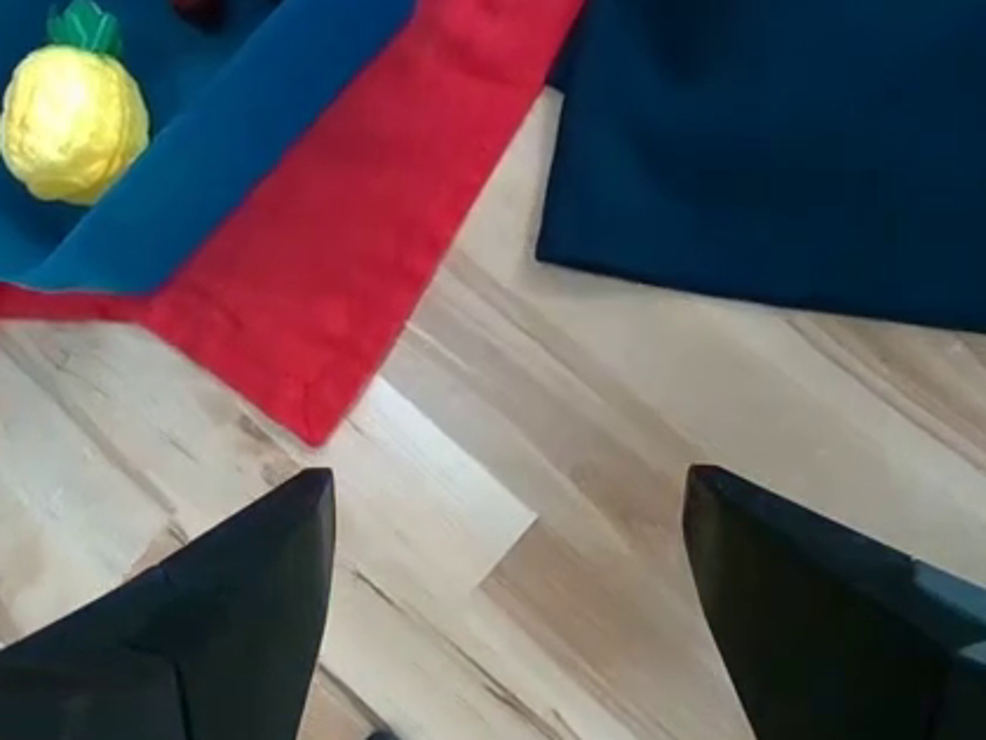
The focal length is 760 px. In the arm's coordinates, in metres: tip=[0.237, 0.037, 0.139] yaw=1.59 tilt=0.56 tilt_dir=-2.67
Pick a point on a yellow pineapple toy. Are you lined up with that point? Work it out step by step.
Yellow pineapple toy: at (73, 113)
Going straight down, the gripper lands at: (596, 485)
Offset right in the picture ≈ -0.166 m
Offset up in the picture ≈ 0.122 m
Picture right, in the arm's axes = (cos(yaw), sin(yaw)) = (cos(1.59), sin(1.59)) = (-0.019, 1.000)
Picture up, in the arm's axes = (-sin(yaw), cos(yaw)) = (-1.000, -0.019)
Move = offset right · picture right + offset up · picture up = -0.166 · (-0.019, 1.000) + 0.122 · (-1.000, -0.019) = (-0.119, -0.168) m
Target = tip + move = (0.237, 0.037) + (-0.119, -0.168) = (0.118, -0.131) m
Distance to move = √((-0.119)² + (-0.168)²) = 0.206 m
Lined up (within 0.02 m)? 0.206 ≥ 0.02, so no
